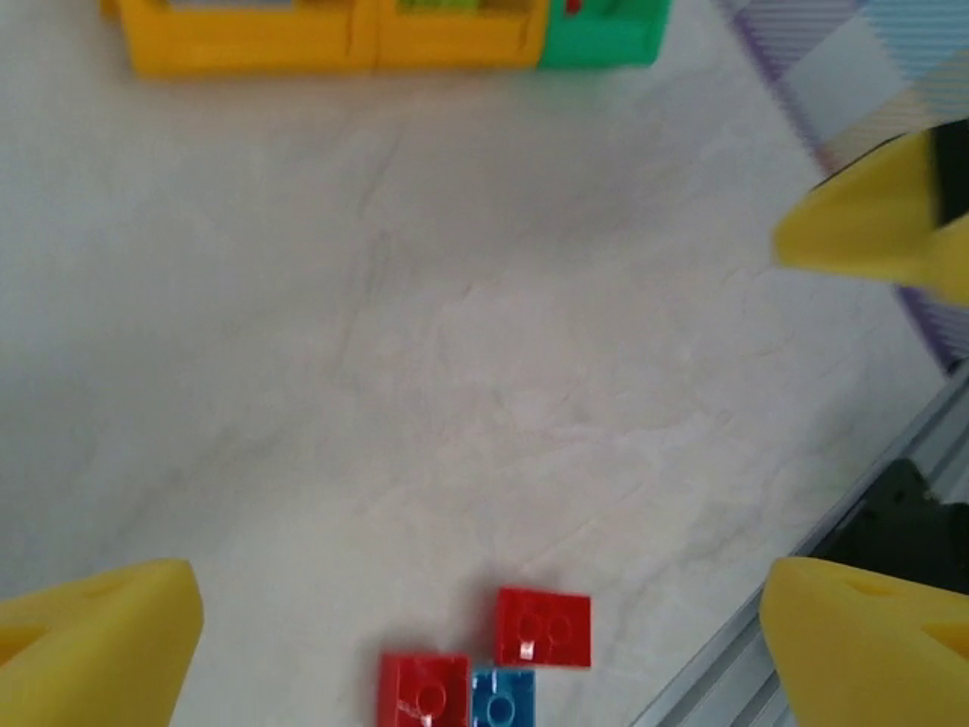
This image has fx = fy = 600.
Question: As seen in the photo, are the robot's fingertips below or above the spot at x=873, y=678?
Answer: above

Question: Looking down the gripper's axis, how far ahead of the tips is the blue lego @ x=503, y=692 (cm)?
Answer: 9.3

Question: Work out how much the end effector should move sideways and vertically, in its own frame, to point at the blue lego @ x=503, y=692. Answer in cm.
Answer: right: 1.1, then down: 15.7

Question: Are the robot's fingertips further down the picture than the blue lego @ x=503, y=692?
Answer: no

